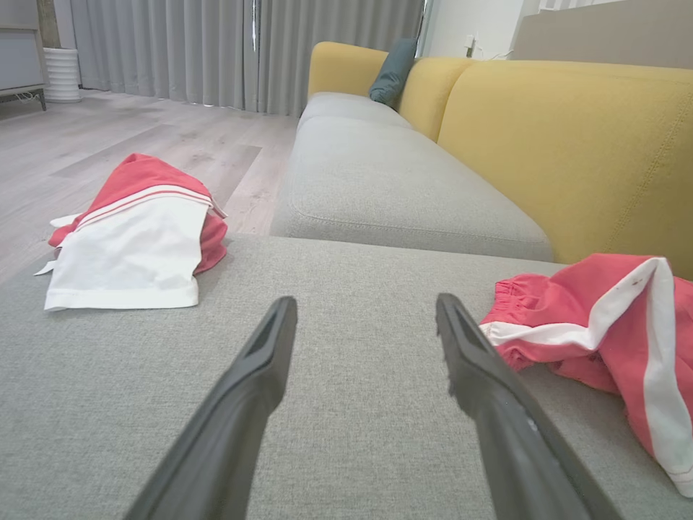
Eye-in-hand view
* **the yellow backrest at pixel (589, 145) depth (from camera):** 68.4 centimeters.
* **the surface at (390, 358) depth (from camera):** 26.9 centimeters.
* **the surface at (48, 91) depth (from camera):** 260.6 centimeters.
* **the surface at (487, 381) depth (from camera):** 7.2 centimeters.
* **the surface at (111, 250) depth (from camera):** 30.7 centimeters.
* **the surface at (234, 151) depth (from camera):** 217.2 centimeters.
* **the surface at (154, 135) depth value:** 225.0 centimeters.
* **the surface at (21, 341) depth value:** 25.5 centimeters.
